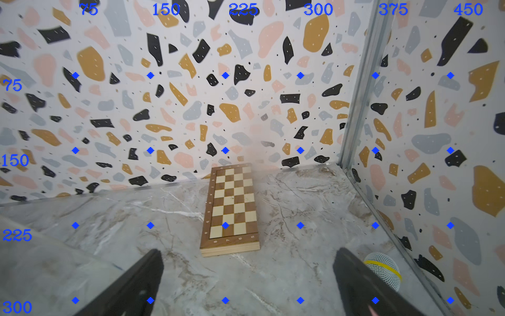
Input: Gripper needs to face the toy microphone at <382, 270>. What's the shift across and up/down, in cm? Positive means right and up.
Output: +20.6, -18.0
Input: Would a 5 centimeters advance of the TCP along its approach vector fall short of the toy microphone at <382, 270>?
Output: Yes
